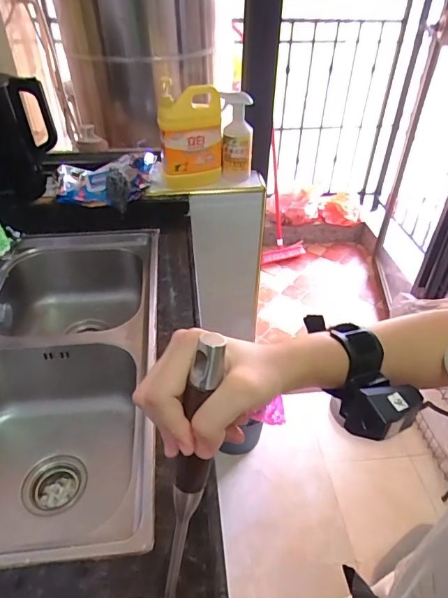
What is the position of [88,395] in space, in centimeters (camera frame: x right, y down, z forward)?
(-26.8, 18.9, 84.6)

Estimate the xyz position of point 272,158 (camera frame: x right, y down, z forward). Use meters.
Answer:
(0.281, -0.813, 2.478)

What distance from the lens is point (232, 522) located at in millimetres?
1252

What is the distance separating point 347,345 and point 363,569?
116.2 cm

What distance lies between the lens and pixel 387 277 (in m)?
2.26

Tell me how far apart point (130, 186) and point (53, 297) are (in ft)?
1.10

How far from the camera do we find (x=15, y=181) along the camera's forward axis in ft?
3.50

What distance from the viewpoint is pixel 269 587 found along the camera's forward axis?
3.791ft

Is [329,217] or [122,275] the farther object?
[329,217]

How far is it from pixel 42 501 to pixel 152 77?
1227 mm

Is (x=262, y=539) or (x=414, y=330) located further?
(x=262, y=539)

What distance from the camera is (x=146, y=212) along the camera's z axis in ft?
3.45

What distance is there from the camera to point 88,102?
1449mm

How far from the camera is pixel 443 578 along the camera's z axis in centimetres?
26.3

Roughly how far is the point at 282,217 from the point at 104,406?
184.7cm

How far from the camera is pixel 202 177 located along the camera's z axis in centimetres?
109.4

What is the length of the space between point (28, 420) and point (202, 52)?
48.54 inches

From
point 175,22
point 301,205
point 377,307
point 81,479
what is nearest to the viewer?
point 81,479

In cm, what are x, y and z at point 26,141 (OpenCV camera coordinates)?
(-46.9, -37.4, 101.9)

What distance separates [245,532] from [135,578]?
868 mm

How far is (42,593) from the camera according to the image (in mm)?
462

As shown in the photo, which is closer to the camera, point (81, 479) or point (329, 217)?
point (81, 479)

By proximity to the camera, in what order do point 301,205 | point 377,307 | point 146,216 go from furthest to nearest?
point 301,205 → point 377,307 → point 146,216
